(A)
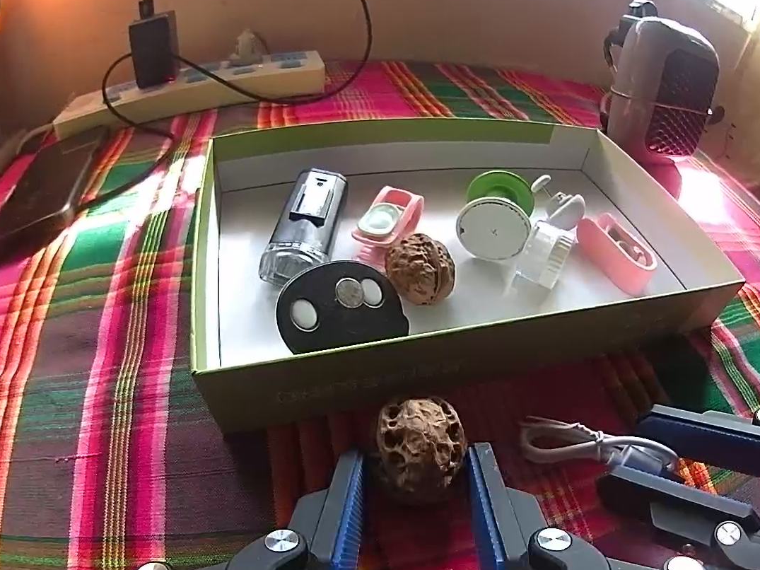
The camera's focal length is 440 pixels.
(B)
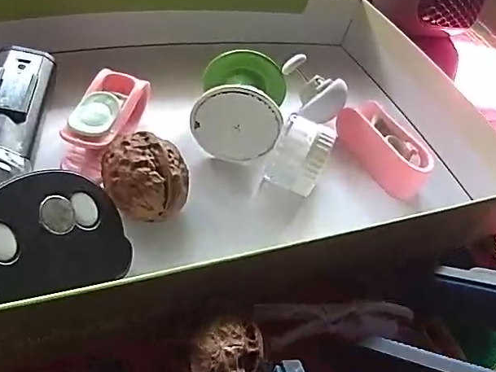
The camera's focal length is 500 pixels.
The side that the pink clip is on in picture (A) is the right.
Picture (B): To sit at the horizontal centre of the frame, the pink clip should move right.
